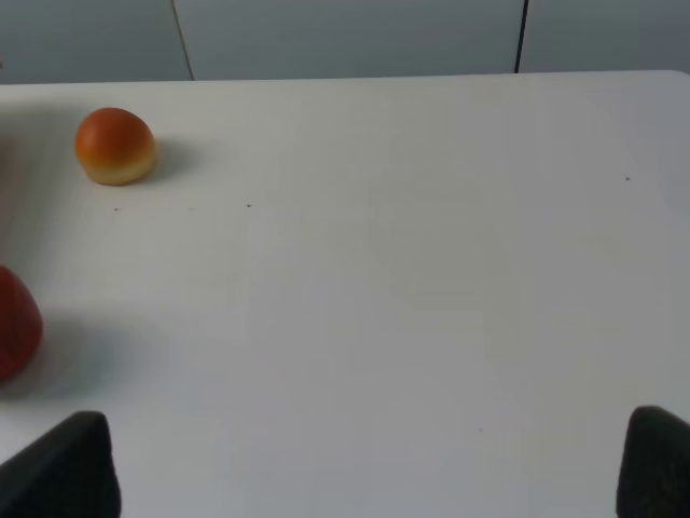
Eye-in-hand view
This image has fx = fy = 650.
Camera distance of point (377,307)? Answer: 46.7 cm.
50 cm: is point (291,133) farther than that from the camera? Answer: Yes.
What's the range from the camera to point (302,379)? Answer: 42.9 cm.
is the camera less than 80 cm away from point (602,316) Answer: Yes.
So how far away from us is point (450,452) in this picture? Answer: 39.3 cm.
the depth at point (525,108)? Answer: 61.9 cm.
